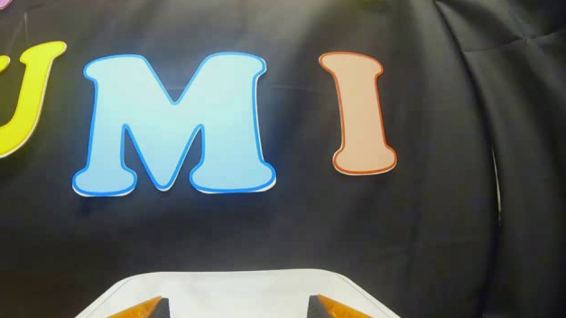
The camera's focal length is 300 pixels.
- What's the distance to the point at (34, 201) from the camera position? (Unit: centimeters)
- Depth: 36.9 cm.
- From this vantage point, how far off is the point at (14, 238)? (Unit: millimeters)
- Roughly 340 mm from the viewpoint.
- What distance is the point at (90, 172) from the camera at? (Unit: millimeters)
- It's 408 mm away.
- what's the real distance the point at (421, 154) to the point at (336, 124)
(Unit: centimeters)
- Straight line: 21.6 cm.
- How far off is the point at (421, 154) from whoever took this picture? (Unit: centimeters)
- Depth: 58.9 cm.
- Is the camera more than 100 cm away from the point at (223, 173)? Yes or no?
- No
